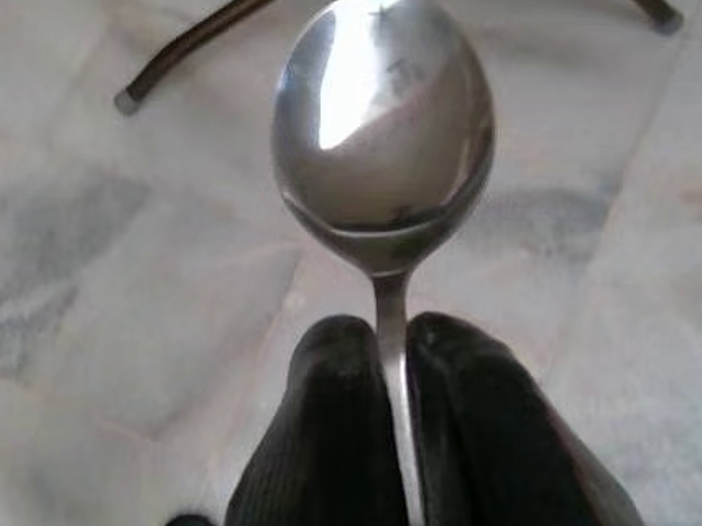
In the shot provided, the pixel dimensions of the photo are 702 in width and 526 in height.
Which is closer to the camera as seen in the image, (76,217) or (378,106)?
(378,106)

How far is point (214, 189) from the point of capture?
0.717 m

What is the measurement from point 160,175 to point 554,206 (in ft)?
1.402

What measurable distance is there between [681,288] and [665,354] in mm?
73

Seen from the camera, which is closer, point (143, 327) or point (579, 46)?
point (143, 327)

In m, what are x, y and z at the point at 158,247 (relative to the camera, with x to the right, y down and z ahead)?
(-0.204, -0.016, 0.694)

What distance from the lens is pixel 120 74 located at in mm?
769

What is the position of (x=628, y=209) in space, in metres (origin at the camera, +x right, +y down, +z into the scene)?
(0.296, -0.056, 0.733)

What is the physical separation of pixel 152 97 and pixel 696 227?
613mm

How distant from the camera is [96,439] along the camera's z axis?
2.071ft

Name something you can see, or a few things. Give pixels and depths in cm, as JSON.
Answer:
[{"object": "spoon", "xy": [385, 114], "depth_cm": 11.1}]

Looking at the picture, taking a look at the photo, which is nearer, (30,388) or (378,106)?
(378,106)

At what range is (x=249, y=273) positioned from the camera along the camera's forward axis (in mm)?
690

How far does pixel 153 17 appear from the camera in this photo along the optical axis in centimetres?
80.3

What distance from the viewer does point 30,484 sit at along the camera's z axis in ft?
2.018

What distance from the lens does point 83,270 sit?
683 millimetres

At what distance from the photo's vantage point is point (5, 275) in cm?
67.7

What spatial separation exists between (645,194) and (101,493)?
0.644 metres
